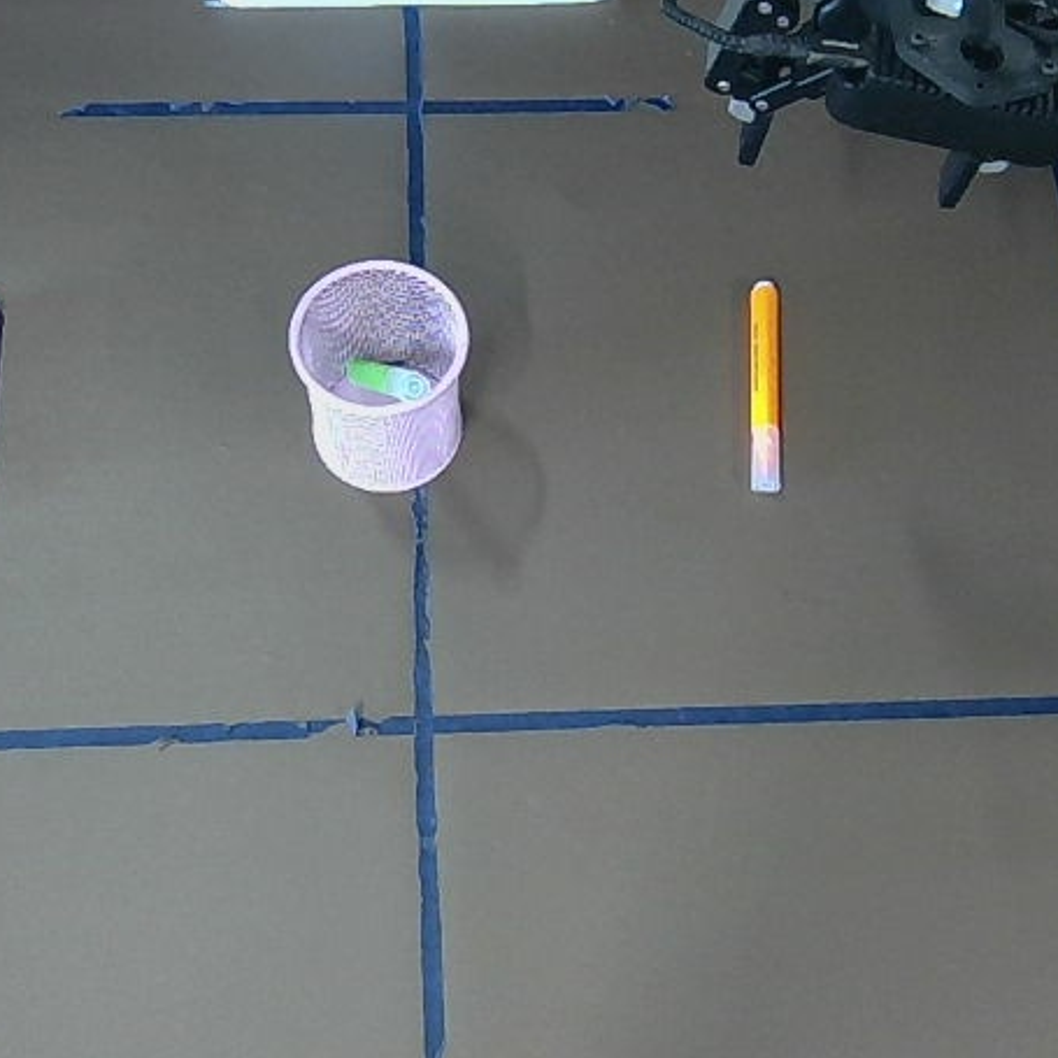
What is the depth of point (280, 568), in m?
0.865
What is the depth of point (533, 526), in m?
0.883
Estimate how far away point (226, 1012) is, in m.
0.773
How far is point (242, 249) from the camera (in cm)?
95.1
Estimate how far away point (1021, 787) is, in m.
0.835
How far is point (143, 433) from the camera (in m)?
0.893
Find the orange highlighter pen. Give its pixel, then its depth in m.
(763, 308), 0.936 m
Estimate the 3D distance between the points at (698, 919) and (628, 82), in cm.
52.4
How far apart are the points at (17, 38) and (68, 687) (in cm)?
43.5
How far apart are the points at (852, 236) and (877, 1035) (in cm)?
46.5
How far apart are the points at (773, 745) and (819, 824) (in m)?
0.048
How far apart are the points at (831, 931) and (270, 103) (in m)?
0.589
